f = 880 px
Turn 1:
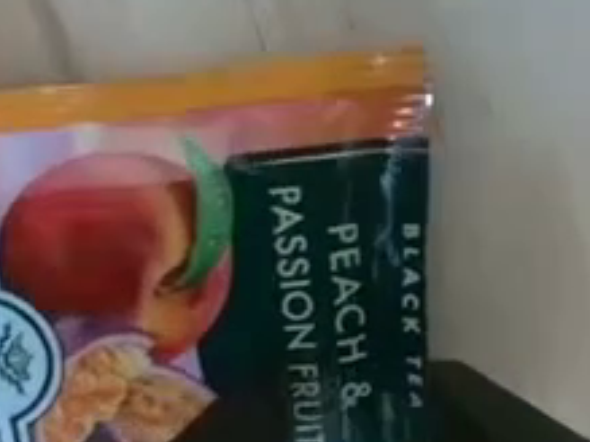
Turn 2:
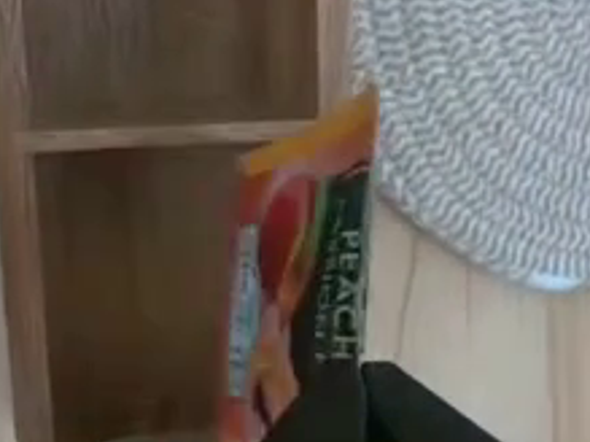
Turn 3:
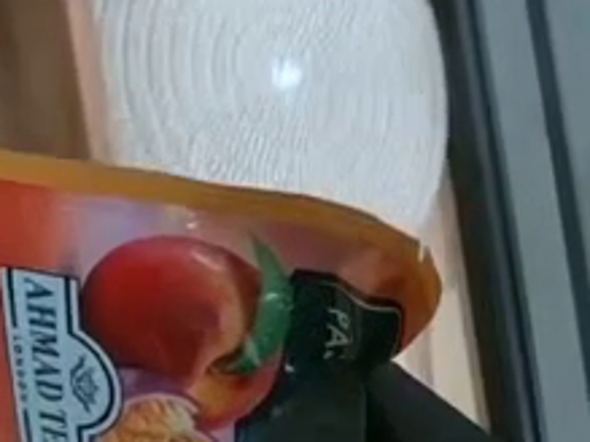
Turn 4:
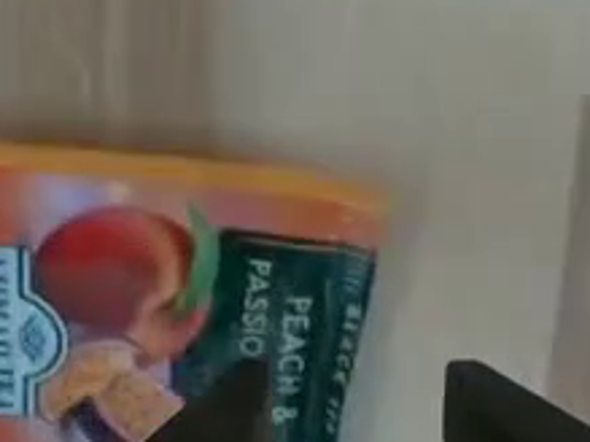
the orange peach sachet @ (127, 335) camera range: 143 millimetres
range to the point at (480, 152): 135 millimetres
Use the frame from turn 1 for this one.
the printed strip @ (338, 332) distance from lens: 108 millimetres
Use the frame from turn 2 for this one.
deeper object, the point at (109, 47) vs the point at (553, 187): the point at (553, 187)
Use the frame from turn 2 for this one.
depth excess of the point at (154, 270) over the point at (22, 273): 52 millimetres
